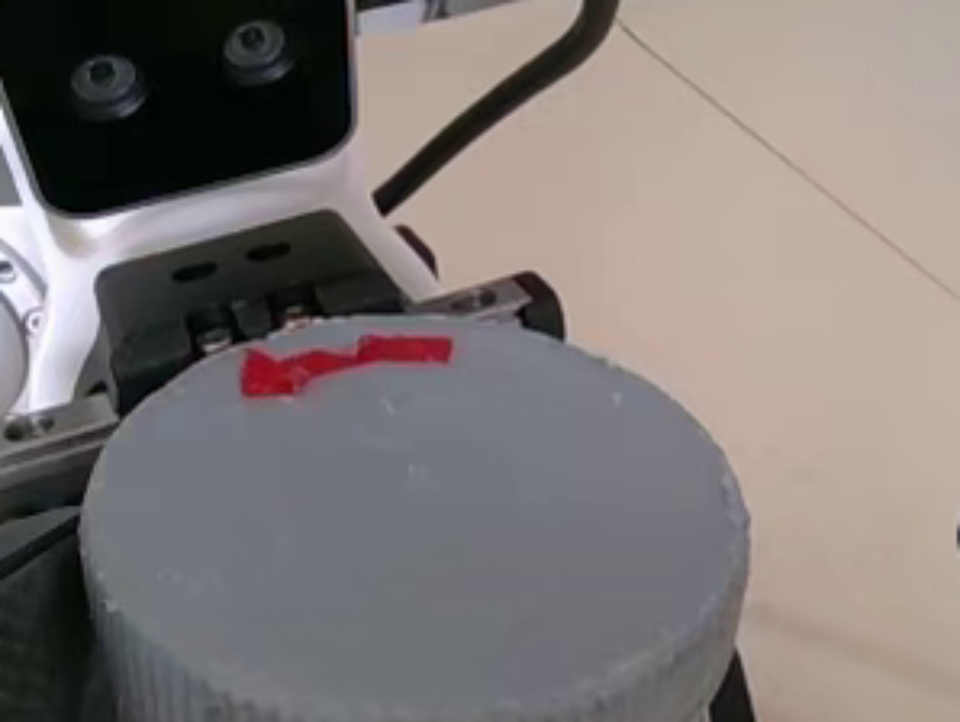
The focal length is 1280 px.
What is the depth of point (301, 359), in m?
0.103
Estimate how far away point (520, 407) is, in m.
0.097
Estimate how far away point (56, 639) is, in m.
0.083
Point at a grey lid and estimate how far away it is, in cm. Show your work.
Position in the image: (397, 591)
Endpoints: (88, 572), (745, 572)
Apparent size = 745 - 88 = 657 px
Physical size ≈ 4.3 cm
Distance from the camera = focal length * physical size / apparent size = 1280 * 4.3 / 657 = 8.4 cm
